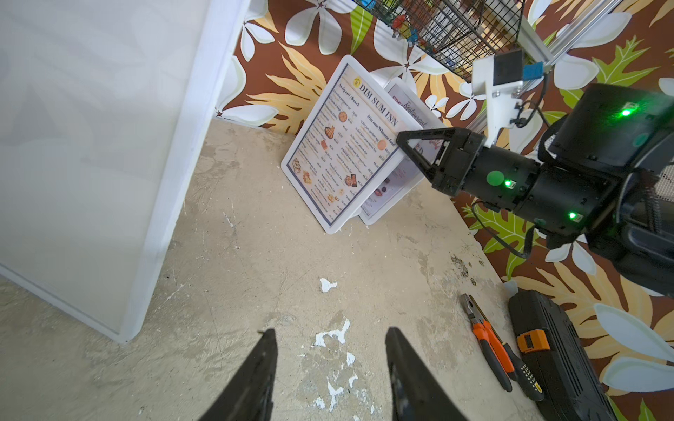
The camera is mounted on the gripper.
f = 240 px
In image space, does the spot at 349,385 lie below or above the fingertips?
below
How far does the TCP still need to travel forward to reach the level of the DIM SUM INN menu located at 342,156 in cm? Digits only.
31.7
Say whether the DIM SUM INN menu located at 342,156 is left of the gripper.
no
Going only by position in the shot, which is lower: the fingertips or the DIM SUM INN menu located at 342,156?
the fingertips
